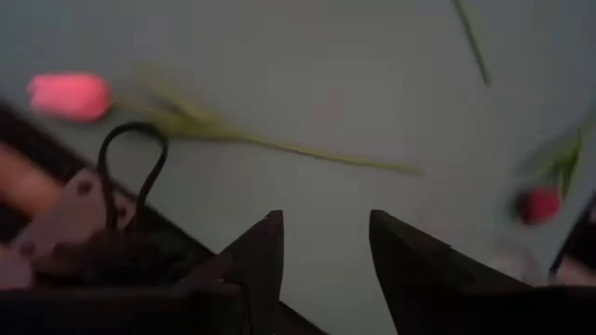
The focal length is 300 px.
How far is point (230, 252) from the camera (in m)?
0.070
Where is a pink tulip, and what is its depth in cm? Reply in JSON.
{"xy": [70, 96], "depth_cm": 21.7}
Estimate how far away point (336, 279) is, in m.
0.298
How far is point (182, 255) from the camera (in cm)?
22.7
